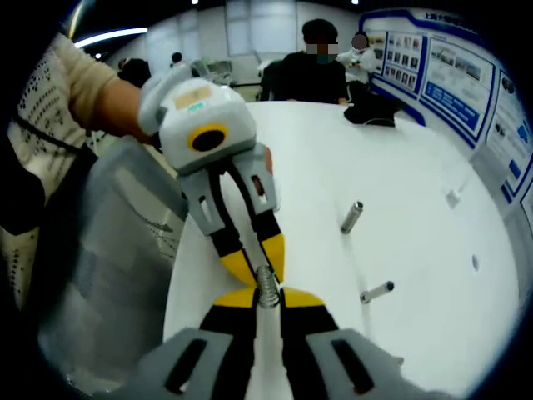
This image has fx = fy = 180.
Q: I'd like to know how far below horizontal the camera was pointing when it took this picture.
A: 49 deg
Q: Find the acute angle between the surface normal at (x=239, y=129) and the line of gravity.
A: 64 deg
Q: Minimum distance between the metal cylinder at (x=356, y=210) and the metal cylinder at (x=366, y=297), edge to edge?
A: 3.5 in
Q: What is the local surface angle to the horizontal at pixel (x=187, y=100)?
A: 25 deg
